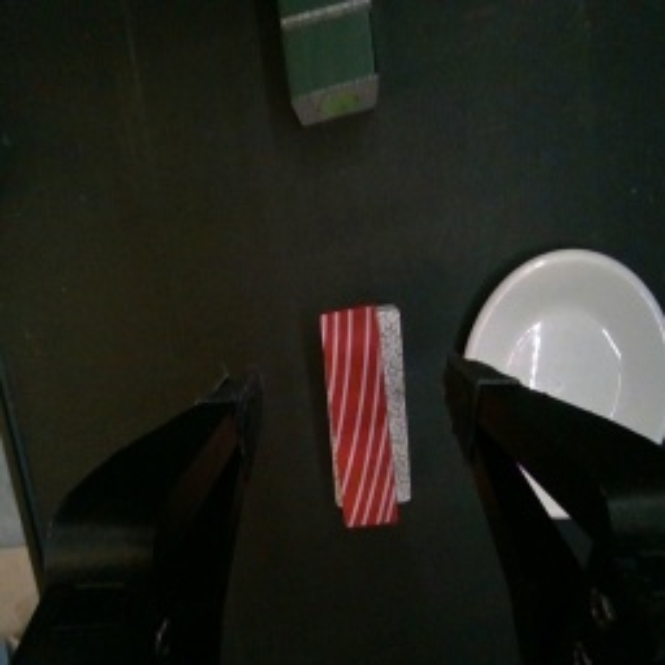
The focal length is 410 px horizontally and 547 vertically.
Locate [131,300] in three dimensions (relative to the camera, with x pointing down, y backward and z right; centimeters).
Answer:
(-1.2, -21.8, -10.9)

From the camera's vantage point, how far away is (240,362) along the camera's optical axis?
217 mm

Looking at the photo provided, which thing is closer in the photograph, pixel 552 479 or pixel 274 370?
pixel 552 479

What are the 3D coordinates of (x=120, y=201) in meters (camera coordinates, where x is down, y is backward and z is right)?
(-0.051, -0.214, -0.113)

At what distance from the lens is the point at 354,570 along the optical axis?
8.61 inches

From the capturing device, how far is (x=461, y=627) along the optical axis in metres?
0.21

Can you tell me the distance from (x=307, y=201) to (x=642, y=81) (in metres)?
0.16

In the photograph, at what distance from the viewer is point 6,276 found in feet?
0.72

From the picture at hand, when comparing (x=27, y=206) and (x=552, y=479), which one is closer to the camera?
(x=552, y=479)

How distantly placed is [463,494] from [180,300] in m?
0.17

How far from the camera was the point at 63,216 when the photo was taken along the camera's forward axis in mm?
217

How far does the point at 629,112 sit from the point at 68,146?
0.924 feet

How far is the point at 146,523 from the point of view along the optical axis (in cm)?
7.0

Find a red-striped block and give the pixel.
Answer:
(367, 416)

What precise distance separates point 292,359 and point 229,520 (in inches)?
4.15

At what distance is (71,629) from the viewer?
6.5 cm

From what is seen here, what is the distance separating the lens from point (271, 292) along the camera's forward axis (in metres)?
0.21
